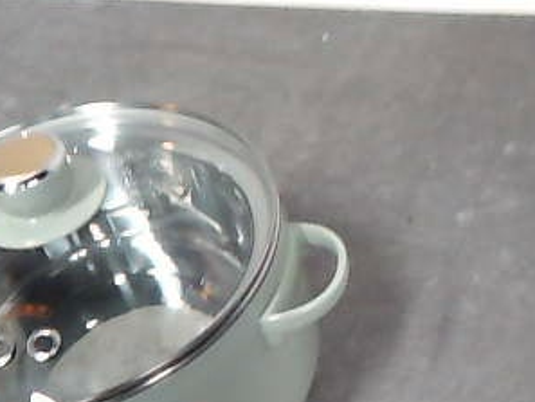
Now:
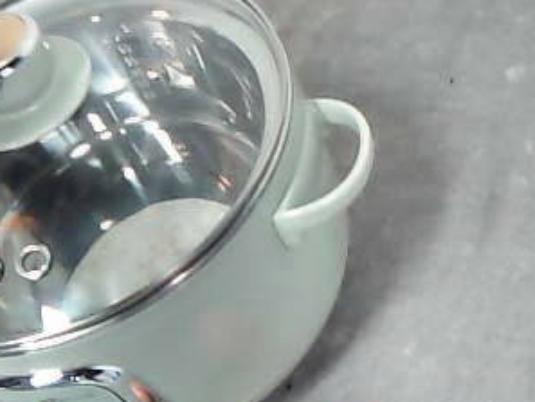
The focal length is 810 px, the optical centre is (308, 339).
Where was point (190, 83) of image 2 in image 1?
[186, 205]
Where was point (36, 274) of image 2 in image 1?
[44, 356]
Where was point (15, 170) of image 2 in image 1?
[17, 266]
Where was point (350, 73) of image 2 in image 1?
[320, 206]
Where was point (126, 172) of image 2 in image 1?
[117, 278]
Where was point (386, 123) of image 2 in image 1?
[353, 251]
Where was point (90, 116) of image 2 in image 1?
[92, 226]
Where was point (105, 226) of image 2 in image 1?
[90, 325]
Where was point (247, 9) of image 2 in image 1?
[242, 147]
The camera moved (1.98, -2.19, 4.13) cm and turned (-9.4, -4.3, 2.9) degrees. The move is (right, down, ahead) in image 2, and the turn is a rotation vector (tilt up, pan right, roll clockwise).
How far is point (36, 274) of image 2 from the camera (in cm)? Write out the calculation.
In image 1: (44, 356)
Lens distortion: small
Corrected for the turn = (44, 356) rotated by (9.4, 4.3, -2.9) degrees = (106, 235)
Shift in x = 106 - 36 = 70 px
Pixels from centre = 106 - 308 = -202 px
Depth = (focal length * move right - pixels from centre * move ahead) / shift = (810 * 1.98 - (-202) * 4.13) / 70 = (1603.8 - (-834.26)) / 70 = 2438.06 / 70 = 34.8 cm
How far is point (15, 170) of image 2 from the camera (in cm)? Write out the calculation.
In image 1: (17, 266)
Lens distortion: small
Corrected for the turn = (17, 266) rotated by (9.4, 4.3, -2.9) degrees = (71, 146)
Shift in x = 71 - 15 = 56 px
Pixels from centre = 71 - 308 = -237 px
Depth = (focal length * move right - pixels from centre * move ahead) / shift = (810 * 1.98 - (-237) * 4.13) / 56 = (1603.8 - (-978.81)) / 56 = 2582.61 / 56 = 46.1 cm
